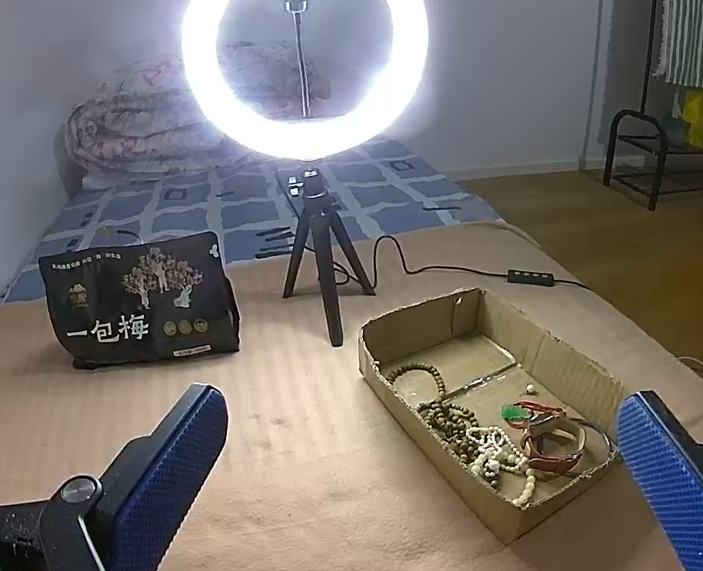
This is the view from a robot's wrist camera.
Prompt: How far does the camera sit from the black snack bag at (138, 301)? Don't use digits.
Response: Five hundred twelve millimetres.

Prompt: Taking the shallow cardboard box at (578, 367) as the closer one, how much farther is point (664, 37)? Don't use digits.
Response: One thousand one millimetres.

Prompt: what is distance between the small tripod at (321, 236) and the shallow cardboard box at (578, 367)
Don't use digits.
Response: Three hundred seventeen millimetres.

